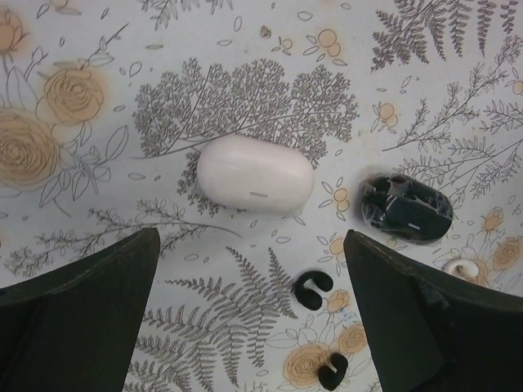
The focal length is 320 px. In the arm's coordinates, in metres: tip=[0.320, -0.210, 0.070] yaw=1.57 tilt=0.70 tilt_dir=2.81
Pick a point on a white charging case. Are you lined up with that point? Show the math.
White charging case: at (246, 173)
Spot straight below the gripper: (231, 210)
Error right in the picture ≈ 0.003 m
Error up in the picture ≈ 0.026 m
Picture right, in the arm's axes = (cos(yaw), sin(yaw)) = (cos(1.57), sin(1.57)) = (0.001, 1.000)
Picture up, in the arm's axes = (-sin(yaw), cos(yaw)) = (-1.000, 0.001)
Move = error right * picture right + error up * picture up = 0.003 * (0.001, 1.000) + 0.026 * (-1.000, 0.001) = (-0.026, 0.003) m
Goal = tip + move = (0.320, -0.210) + (-0.026, 0.003) = (0.294, -0.207) m
Length of the move = sqrt((-0.026)^2 + 0.003^2) = 0.026 m
Lined up (within 0.02 m)? 0.026 >= 0.02, so no
